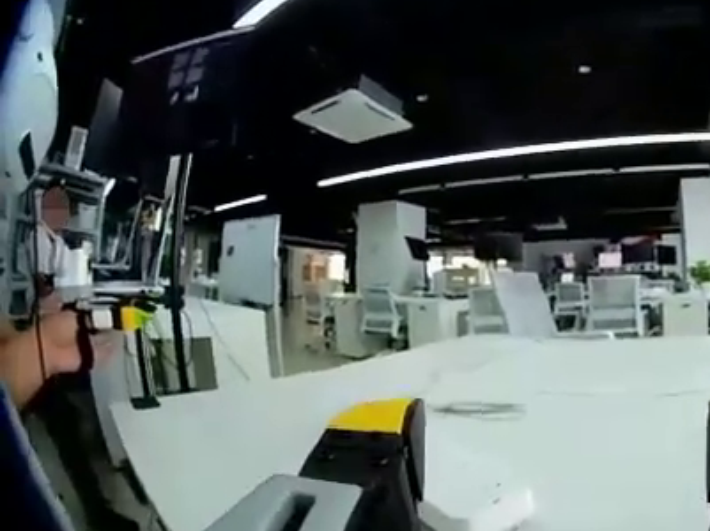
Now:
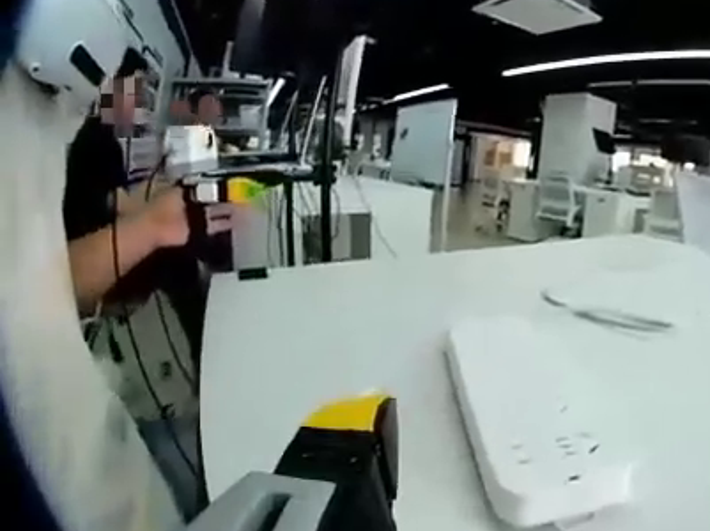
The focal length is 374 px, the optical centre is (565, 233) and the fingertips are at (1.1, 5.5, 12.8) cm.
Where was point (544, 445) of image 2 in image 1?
[464, 486]
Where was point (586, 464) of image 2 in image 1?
[499, 492]
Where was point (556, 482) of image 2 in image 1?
[484, 506]
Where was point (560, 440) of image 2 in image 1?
[473, 484]
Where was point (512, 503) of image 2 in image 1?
[461, 527]
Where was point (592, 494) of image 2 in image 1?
[510, 512]
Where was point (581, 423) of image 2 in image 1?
[481, 474]
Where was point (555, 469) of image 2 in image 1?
[480, 498]
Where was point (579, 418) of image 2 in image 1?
[478, 471]
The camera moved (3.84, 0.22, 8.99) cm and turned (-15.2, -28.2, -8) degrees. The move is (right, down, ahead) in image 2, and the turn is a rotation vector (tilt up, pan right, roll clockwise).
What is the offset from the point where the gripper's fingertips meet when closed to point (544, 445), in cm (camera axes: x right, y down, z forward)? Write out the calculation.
Match in image 1: (464, 486)
Lens distortion: too large to triangulate
Depth ~ 16.9 cm
Right of the camera ~ -1.1 cm
Down from the camera ~ 10.8 cm
From the fingertips = (right, down, depth) - fingertips = (-1.1, 10.8, 16.9) - (1.1, 5.5, 12.8) = (-2.2, 5.3, 4.1) cm
Between the fingers? no
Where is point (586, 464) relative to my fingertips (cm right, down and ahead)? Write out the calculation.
Match in image 1: (499, 492)
Lens distortion: too large to triangulate
Depth ~ 15.8 cm
Right of the camera ~ 1.1 cm
Down from the camera ~ 11.4 cm
From the fingertips = (right, down, depth) - fingertips = (1.1, 11.4, 15.8) - (1.1, 5.5, 12.8) = (0.0, 5.9, 3.0) cm
Between the fingers? no
